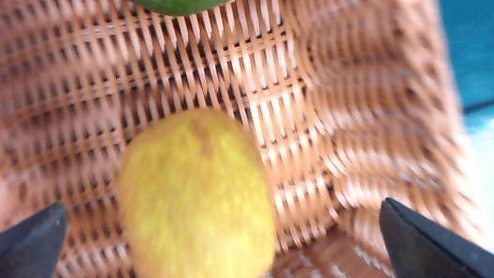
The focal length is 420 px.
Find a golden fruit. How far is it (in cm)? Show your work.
Position in the image: (196, 208)
Edges: (123, 226), (271, 189)
Apparent size = sqrt((271 - 123)**2 + (226 - 189)**2) = 153 px
Physical size ~ 5.5 cm
Depth = focal length * physical size / apparent size = 420 * 5.5 / 153 = 15.1 cm
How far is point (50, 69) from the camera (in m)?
0.178
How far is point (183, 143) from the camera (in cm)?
14.9
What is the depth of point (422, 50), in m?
0.132
